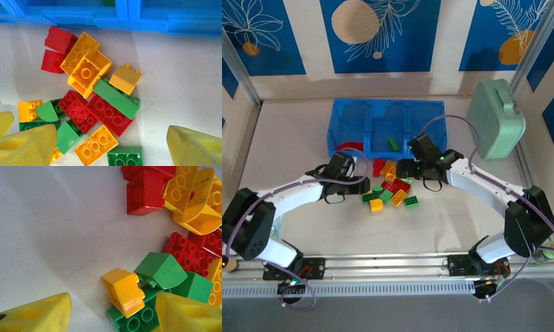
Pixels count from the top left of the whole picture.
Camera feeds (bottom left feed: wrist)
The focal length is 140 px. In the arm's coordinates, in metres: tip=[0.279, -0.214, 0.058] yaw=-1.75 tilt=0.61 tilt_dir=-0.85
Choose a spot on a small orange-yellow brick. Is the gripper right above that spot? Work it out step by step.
Small orange-yellow brick: pixel (123, 292)
Where the gripper would land: (96, 286)
Offset right in the image ≈ 0.013 m
Offset up in the image ≈ 0.001 m
Image right, in the arm's axes = (cos(yaw), sin(yaw)) = (cos(-1.75), sin(-1.75)) = (-0.178, -0.984)
Image up, in the arm's axes = (-sin(yaw), cos(yaw)) = (0.984, -0.178)
Move = offset right × image right + offset up × image up = 0.013 × (-0.178, -0.984) + 0.001 × (0.984, -0.178) = (-0.001, -0.013) m
Target = tip + move = (0.279, -0.214) + (-0.001, -0.013) = (0.278, -0.227) m
Length of the move = √((-0.001)² + (-0.013)²) = 0.013 m
Lined up (within 0.02 m)? 0.013 < 0.02, so yes
